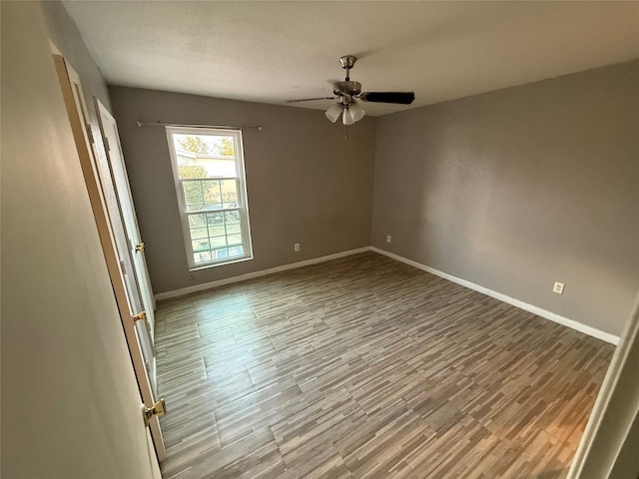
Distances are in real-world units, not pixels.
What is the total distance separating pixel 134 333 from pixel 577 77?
3781 millimetres

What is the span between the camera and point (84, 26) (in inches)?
57.7

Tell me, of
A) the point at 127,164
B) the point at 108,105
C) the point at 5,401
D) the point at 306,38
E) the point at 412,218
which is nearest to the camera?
the point at 5,401

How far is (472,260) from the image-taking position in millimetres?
3336

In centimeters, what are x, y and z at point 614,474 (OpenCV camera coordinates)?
(49, 39, 43)

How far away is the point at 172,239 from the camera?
3.12m

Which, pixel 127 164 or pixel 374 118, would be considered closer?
pixel 127 164

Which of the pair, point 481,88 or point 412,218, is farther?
point 412,218

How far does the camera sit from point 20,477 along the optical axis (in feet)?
0.95

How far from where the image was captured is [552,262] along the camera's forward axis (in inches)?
104

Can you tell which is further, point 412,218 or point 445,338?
point 412,218

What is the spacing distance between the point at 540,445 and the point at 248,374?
1.95m

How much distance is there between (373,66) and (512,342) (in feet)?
8.95

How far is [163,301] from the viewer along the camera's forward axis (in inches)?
123

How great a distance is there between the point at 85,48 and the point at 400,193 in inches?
150

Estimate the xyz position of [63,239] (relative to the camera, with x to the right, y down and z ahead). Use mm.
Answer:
(-521, 1, 521)

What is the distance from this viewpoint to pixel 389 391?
1.87 meters

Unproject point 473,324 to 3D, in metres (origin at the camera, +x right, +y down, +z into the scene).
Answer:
(1.59, 0.88, 2.63)

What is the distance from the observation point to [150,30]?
152 cm

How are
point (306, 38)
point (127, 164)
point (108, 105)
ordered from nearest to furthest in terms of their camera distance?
point (306, 38)
point (108, 105)
point (127, 164)

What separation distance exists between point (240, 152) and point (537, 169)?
3.35 m

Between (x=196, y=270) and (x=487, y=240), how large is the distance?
3701 mm

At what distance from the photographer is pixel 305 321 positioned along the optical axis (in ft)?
8.89
